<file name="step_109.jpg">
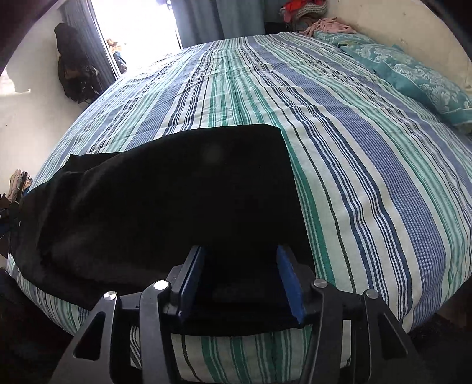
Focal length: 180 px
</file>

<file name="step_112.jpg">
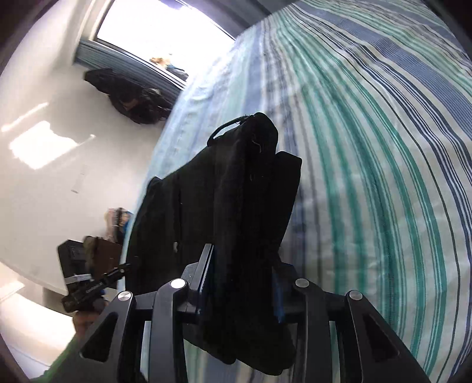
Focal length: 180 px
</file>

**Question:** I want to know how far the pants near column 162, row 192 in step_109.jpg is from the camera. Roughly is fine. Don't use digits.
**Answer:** one hundred forty-two millimetres

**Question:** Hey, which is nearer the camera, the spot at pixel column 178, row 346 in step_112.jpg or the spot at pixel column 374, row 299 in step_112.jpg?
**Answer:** the spot at pixel column 178, row 346 in step_112.jpg

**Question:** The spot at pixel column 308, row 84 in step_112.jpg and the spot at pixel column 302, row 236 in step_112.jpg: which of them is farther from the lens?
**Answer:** the spot at pixel column 308, row 84 in step_112.jpg

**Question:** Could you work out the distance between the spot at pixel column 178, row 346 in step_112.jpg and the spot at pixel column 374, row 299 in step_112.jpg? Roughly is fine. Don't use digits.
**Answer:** one hundred thirty-one millimetres

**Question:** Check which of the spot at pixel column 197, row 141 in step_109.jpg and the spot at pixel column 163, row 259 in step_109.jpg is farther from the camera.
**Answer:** the spot at pixel column 197, row 141 in step_109.jpg

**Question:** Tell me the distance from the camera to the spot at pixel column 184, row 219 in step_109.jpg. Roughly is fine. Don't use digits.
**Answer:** one hundred thirty millimetres

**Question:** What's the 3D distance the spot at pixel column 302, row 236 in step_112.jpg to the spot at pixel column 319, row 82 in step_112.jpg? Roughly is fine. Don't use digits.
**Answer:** two hundred forty-four millimetres

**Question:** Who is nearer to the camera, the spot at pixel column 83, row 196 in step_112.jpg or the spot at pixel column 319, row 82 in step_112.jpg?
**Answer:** the spot at pixel column 319, row 82 in step_112.jpg

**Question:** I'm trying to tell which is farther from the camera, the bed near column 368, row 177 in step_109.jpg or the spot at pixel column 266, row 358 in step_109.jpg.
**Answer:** the bed near column 368, row 177 in step_109.jpg

